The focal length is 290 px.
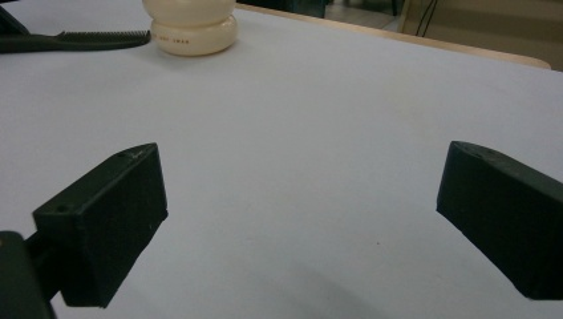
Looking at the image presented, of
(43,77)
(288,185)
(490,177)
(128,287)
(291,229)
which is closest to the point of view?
(490,177)

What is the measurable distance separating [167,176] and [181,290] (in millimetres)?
79

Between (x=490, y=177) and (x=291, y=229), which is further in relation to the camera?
(x=291, y=229)

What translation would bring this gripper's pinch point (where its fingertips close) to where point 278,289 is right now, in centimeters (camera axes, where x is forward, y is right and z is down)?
(2.0, -1.0, 5.3)

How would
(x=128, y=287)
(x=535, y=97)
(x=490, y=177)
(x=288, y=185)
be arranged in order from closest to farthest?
(x=490, y=177) → (x=128, y=287) → (x=288, y=185) → (x=535, y=97)

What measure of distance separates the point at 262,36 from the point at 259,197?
0.29 m

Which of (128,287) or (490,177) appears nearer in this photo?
(490,177)

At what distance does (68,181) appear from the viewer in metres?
0.18

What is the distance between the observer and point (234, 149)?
0.21m

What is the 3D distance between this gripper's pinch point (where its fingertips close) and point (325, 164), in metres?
0.09

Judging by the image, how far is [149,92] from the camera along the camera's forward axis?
270mm

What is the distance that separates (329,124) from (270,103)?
5.9 cm

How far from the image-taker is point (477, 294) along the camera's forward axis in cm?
13.0

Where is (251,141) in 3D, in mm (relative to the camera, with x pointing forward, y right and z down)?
(215, -22, -13)

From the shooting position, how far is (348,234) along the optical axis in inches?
6.07

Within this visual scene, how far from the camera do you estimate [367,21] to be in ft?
9.27

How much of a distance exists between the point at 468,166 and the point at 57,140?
0.26 m

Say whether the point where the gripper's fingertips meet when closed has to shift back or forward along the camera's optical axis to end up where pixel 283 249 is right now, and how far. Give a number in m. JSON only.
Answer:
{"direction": "forward", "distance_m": 0.035}

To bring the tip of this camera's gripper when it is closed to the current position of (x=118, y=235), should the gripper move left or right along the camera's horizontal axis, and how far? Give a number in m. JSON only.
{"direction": "left", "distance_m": 0.048}

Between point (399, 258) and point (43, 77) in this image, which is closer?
point (399, 258)

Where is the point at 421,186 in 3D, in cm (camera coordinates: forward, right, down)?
(18.0, 8.8, 1.7)

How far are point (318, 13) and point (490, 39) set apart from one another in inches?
44.61

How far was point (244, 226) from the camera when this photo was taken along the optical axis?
0.518 feet

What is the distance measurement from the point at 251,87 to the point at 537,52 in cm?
139.2

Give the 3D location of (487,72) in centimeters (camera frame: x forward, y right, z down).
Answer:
(30.9, 22.3, -9.4)

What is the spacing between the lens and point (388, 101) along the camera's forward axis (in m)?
0.26

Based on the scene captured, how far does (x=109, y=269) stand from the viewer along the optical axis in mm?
65
